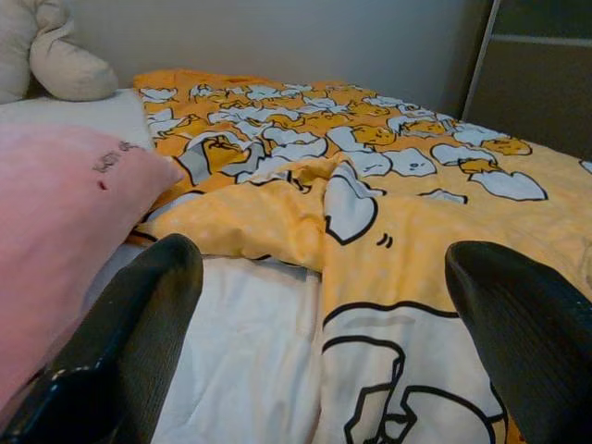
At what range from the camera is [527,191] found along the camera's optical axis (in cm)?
61.3

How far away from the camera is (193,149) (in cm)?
66.3

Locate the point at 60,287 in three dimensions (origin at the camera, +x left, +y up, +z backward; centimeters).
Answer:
(17.9, -5.1, -29.0)

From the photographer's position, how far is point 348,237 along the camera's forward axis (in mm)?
404

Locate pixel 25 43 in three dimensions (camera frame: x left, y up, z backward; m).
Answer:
(0.729, 0.480, -1.034)

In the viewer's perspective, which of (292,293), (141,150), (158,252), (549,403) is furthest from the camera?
(141,150)

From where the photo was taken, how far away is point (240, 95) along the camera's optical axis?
3.896 feet

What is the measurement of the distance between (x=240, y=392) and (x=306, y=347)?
2.68 inches

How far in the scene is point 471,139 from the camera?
2.836 ft

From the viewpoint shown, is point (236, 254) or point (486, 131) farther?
point (486, 131)

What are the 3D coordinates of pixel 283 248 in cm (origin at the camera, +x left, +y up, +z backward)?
(1.1, -3.1, -41.0)

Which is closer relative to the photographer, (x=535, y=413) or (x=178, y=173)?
(x=535, y=413)

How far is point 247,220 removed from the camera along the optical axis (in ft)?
1.43

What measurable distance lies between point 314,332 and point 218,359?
8.9 centimetres

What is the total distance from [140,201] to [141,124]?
555 millimetres

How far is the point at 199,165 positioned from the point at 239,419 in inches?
16.83

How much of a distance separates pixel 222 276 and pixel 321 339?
13.1 cm

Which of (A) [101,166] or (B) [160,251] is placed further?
(A) [101,166]

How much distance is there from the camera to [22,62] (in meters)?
1.05

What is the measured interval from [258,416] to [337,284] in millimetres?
134

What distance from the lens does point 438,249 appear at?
393 mm

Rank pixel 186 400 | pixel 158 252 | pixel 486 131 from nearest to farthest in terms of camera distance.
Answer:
pixel 158 252 < pixel 186 400 < pixel 486 131

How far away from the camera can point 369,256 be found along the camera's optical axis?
1.289 feet
